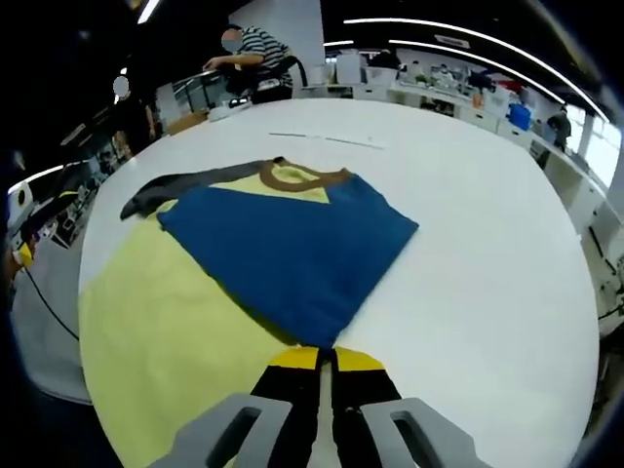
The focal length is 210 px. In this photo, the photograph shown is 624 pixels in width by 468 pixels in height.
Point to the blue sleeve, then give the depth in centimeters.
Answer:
(292, 244), 17.4 centimeters

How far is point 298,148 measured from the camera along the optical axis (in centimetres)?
34.7

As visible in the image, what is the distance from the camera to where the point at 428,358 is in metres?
0.11

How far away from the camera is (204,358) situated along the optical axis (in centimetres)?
11.8

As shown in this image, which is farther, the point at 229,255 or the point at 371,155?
the point at 371,155

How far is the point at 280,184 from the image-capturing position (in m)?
0.25

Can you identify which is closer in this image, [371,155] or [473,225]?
[473,225]

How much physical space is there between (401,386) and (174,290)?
0.20m

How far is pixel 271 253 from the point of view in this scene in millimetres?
170

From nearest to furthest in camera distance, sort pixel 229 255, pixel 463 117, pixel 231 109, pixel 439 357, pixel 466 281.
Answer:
pixel 439 357 < pixel 466 281 < pixel 229 255 < pixel 231 109 < pixel 463 117

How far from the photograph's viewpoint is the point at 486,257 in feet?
0.51

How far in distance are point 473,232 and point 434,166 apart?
0.15 metres

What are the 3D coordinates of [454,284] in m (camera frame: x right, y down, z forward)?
(0.108, 0.026, 0.143)

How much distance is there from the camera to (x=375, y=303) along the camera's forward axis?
0.14 metres

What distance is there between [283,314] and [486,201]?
0.29m

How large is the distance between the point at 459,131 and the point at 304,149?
0.49m

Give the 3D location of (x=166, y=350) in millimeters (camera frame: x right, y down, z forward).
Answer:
(-128, 81, 120)

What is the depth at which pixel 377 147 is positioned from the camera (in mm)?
328
